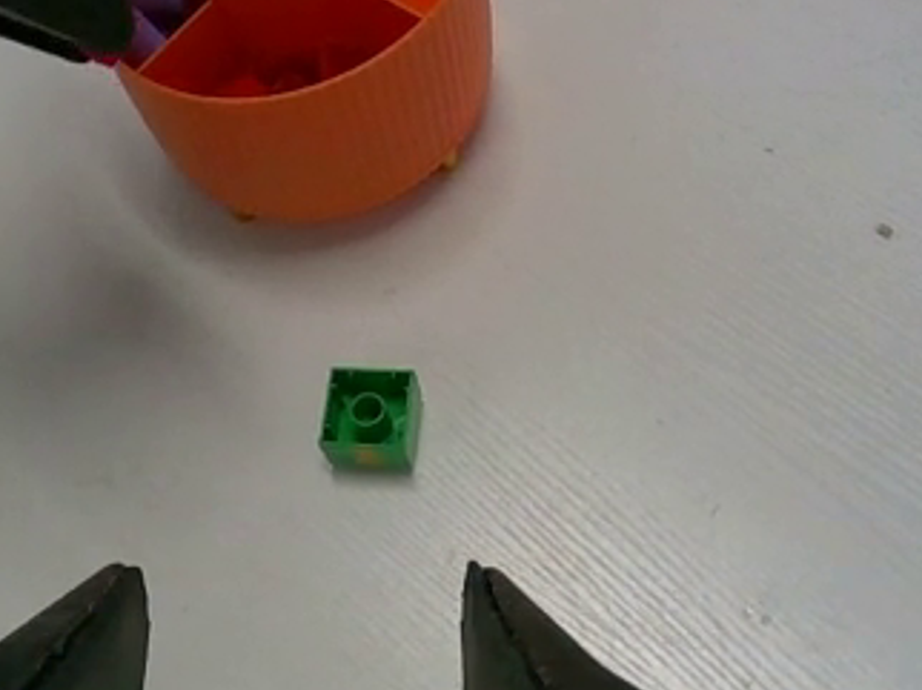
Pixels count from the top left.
### Suppose the bowl located at x=293, y=138 moved straight down the image without any sideways drift. Would it end up in the left half of the frame?
yes

### Would it be wrong to say the part of the bowl located at x=293, y=138 is in the right half of the picture?
yes

